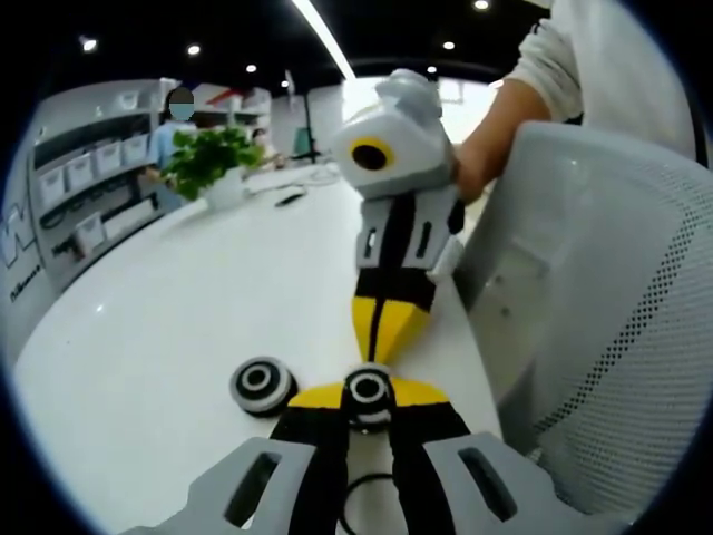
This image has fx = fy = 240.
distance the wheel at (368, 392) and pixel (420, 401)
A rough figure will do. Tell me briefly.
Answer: Approximately 47 millimetres.
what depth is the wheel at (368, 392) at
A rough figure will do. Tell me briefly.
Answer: Roughly 122 millimetres.
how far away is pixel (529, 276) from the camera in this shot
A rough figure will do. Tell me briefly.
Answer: 163 millimetres, roughly.
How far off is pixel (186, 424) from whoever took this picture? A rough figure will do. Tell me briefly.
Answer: About 106 millimetres from the camera.
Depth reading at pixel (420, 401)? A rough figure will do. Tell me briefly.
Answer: Roughly 83 millimetres from the viewpoint.
